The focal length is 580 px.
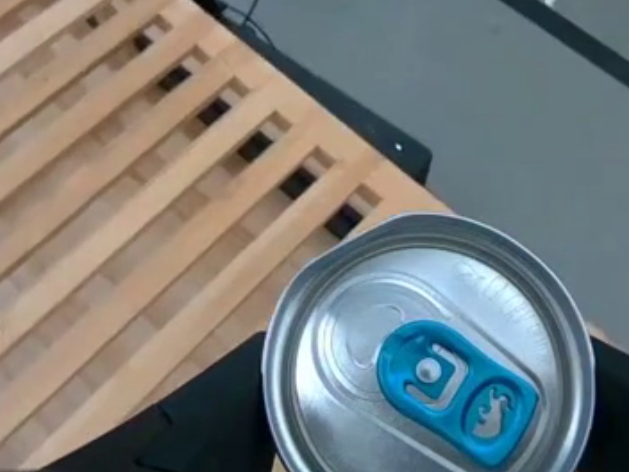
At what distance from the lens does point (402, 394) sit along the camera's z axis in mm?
79

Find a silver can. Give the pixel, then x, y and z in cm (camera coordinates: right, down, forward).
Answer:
[427, 383], at (1.7, 2.1, 8.2)

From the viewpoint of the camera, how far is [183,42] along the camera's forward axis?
0.283 meters

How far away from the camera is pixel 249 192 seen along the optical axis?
0.827 ft

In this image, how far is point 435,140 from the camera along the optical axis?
1.374 metres

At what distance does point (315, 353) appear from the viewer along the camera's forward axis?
0.085 metres

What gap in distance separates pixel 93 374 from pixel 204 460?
181 millimetres

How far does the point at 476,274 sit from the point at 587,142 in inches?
56.01

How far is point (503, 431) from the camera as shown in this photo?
0.252ft

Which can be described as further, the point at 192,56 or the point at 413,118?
the point at 413,118

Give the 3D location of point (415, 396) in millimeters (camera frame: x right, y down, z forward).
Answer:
(15, 23, 82)

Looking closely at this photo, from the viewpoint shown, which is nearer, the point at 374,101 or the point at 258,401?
the point at 258,401

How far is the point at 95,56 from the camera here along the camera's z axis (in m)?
0.283

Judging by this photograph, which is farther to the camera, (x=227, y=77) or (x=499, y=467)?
(x=227, y=77)

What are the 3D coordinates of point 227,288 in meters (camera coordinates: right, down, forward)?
(-0.034, 0.021, 0.237)

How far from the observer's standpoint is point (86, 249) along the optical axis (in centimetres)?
24.6

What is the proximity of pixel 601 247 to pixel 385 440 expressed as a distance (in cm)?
131.8
